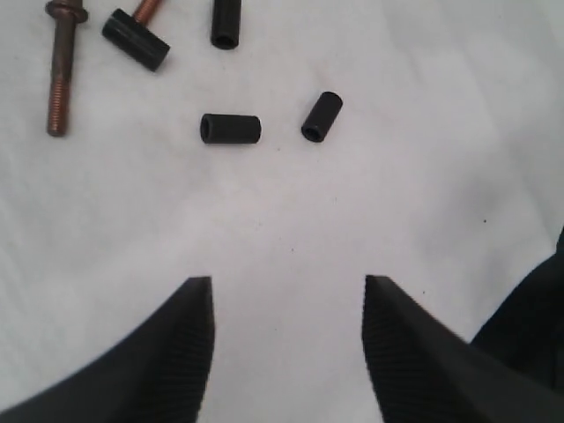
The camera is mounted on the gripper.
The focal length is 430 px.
depth reading for the surface at x=477, y=119: 40.4 cm
the sleeves at x=230, y=129 or the surface at x=387, y=410 farther away: the sleeves at x=230, y=129
the surface at x=163, y=239 depth (from camera): 24.3 cm
the surface at x=328, y=327 z distance from camera: 28.7 cm
